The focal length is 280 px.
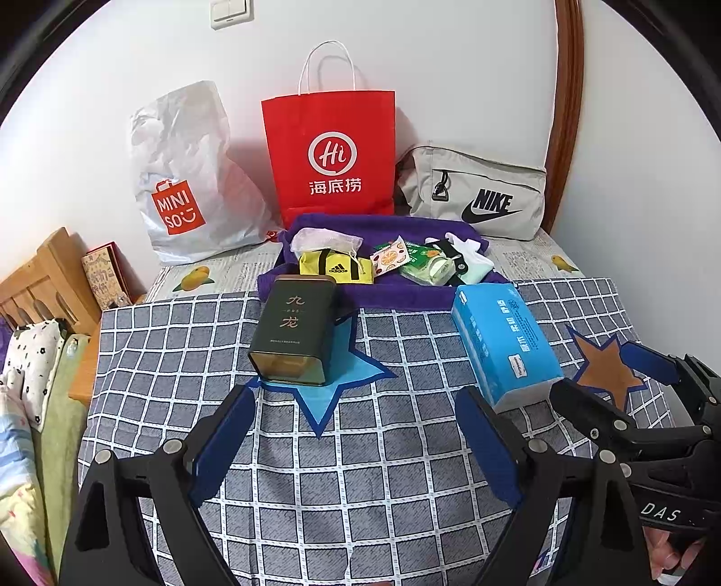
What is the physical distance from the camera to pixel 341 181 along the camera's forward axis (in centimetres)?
47.1

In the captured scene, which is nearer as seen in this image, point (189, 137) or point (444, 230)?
point (189, 137)

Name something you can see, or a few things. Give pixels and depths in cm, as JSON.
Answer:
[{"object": "blue star", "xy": [356, 374], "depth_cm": 31.3}, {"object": "dark tin", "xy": [295, 331], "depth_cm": 27.9}, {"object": "checked cloth", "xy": [388, 487], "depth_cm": 22.3}]

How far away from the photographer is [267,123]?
1.233 ft

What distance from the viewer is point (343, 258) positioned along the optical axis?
1.357 ft

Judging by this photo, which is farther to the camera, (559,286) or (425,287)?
(559,286)

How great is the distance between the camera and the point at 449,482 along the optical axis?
0.222 meters

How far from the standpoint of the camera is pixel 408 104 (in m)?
0.470

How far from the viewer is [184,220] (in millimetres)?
387

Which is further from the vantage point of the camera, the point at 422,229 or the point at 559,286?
the point at 422,229

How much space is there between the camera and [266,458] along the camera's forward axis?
238mm

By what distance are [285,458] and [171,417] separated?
0.506ft

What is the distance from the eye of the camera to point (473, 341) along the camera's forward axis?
30.1 centimetres

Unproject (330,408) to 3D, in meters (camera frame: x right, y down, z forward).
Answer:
(-0.027, 0.102, 0.285)

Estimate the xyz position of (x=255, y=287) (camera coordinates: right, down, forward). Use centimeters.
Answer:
(-16.3, -4.2, 42.7)

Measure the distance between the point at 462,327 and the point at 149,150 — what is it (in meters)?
0.529

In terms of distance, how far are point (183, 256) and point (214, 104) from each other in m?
0.292

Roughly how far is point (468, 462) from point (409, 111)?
643 mm
